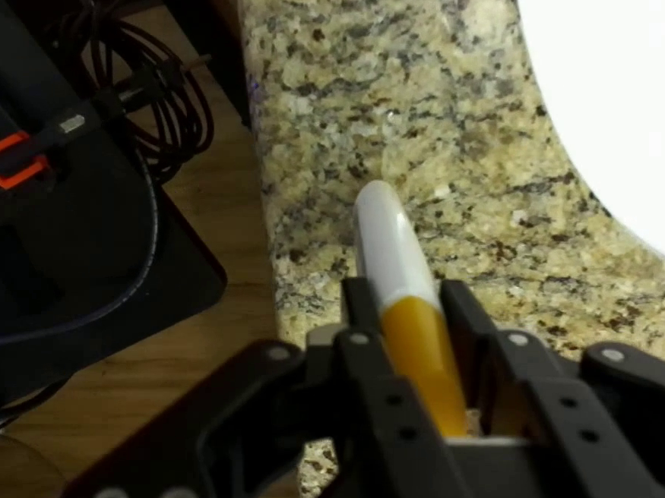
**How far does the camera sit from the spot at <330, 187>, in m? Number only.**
0.247

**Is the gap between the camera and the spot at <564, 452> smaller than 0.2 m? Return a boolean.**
true

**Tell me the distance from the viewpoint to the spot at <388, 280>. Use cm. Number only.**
17.0

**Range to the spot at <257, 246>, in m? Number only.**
1.315

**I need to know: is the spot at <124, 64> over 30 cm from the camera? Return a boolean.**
true

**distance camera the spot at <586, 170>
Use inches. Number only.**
9.5

